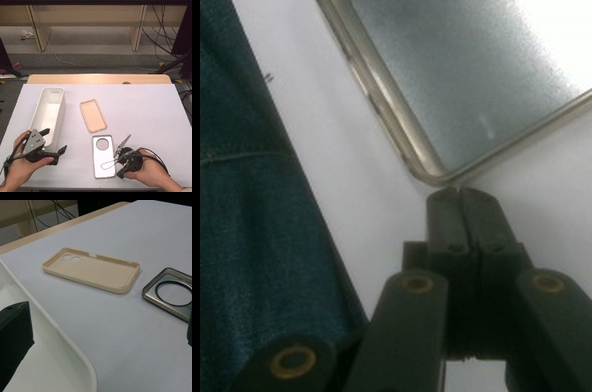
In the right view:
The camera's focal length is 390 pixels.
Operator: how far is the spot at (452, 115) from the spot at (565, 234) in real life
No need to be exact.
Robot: approx. 5 centimeters
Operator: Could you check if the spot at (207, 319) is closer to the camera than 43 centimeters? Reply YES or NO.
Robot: YES
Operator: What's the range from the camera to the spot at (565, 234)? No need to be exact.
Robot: approx. 10 centimeters
